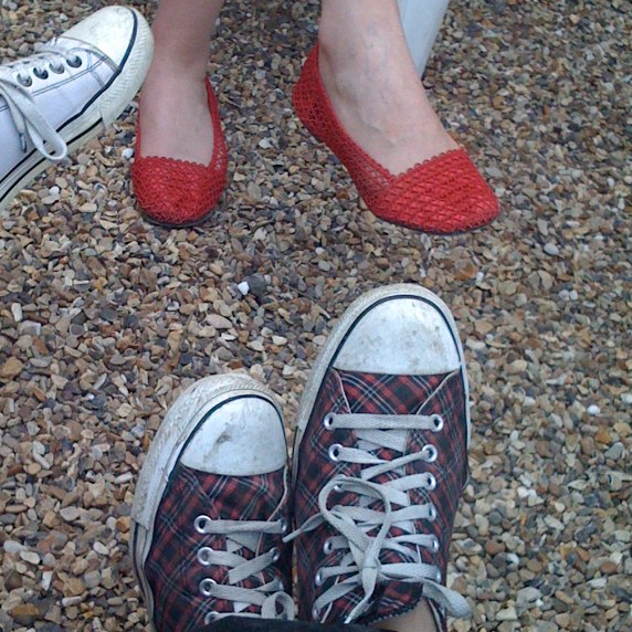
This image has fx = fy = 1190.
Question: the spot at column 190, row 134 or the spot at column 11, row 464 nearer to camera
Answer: The spot at column 11, row 464.

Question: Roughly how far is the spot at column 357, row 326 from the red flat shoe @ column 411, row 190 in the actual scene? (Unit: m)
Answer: 0.129 m.

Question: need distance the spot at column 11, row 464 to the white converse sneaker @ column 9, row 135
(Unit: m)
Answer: 0.276 m.

